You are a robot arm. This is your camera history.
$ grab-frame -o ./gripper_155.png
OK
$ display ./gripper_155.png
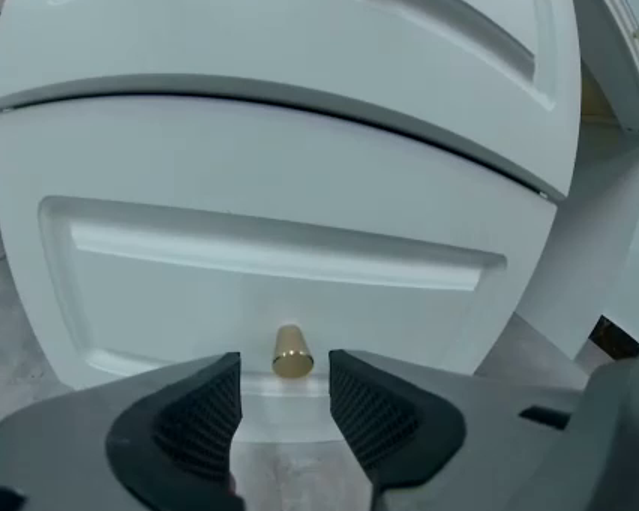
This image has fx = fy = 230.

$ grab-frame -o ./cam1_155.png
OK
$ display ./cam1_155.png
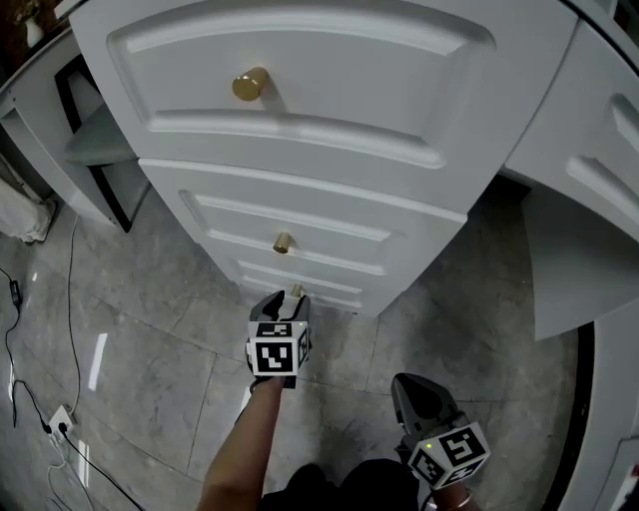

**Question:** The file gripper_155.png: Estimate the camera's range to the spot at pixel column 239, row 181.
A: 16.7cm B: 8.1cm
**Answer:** B

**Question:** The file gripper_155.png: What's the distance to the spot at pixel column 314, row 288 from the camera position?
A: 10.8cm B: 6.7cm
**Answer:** A

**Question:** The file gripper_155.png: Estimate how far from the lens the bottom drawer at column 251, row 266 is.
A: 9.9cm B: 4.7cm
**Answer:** A

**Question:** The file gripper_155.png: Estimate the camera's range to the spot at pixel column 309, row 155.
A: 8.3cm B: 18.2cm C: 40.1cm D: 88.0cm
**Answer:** A

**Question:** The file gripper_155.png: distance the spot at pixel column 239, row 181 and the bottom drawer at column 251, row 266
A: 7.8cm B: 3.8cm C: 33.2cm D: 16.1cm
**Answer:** B

